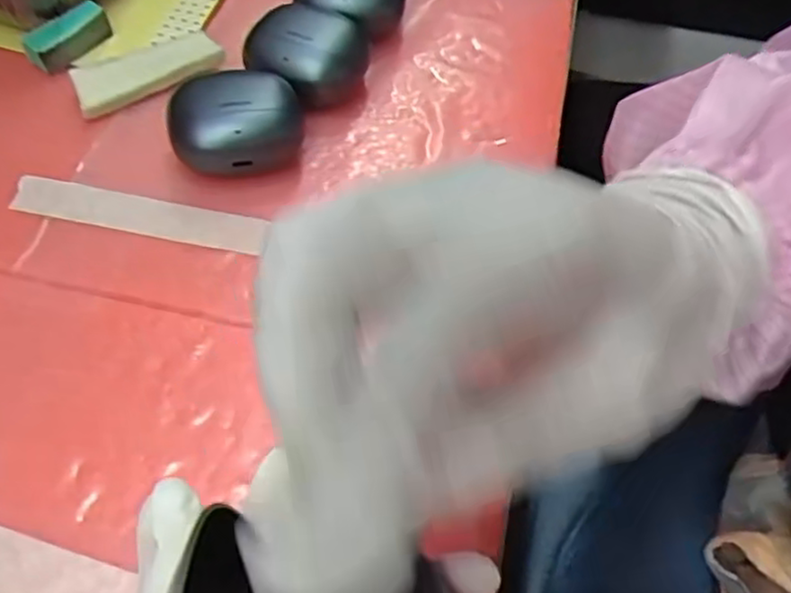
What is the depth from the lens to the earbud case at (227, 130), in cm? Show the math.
Opposite edges: (166, 123), (303, 123)
True size parallel to the image plane: about 6.0 cm
Size in the image = 303 - 166 = 137 px
Focal length: about 710 px
Distance from the camera = focal length * true size / size in the image = 710 * 6.0 / 137 = 31.1 cm
